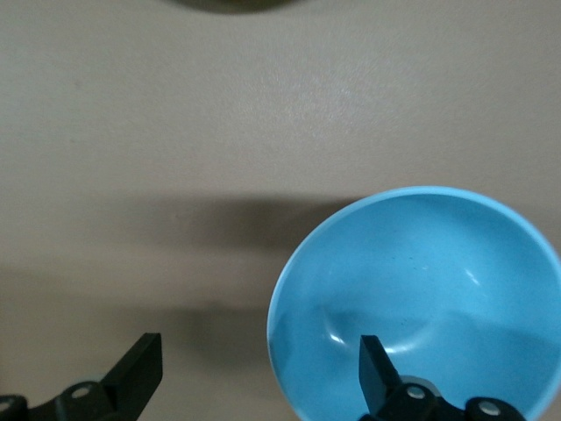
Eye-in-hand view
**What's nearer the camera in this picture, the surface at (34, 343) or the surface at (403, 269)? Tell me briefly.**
The surface at (403, 269), it seems.

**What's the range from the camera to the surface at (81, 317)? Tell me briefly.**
That's 21.3 cm.

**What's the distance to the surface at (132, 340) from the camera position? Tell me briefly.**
Looks like 21.5 cm.

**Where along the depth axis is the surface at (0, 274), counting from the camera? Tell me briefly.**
21.0 cm.

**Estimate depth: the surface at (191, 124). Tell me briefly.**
I'd estimate 19.0 cm.

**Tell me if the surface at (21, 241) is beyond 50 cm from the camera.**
no

